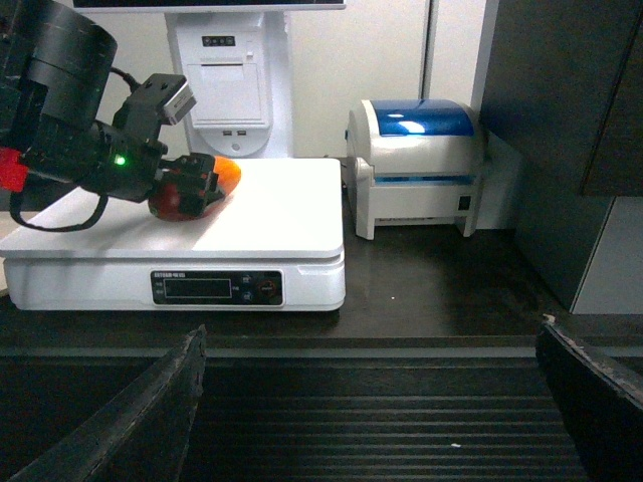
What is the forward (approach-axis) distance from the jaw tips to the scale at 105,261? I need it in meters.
0.257 m
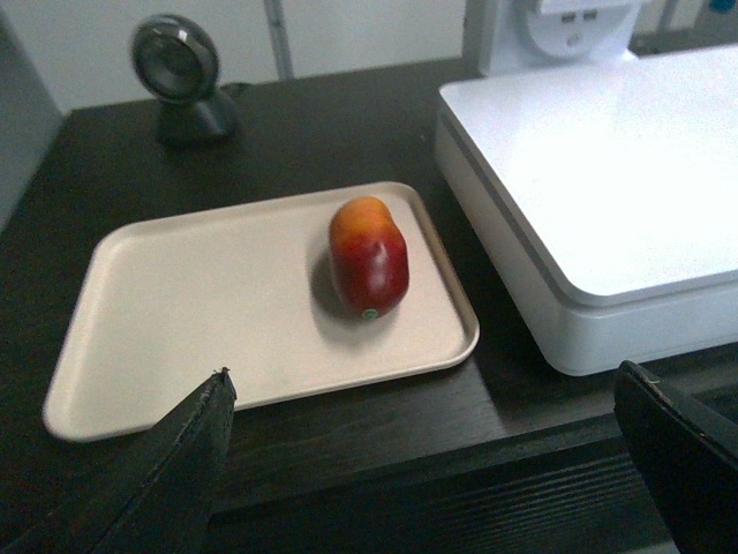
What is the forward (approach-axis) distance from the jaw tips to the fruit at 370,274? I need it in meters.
0.209 m
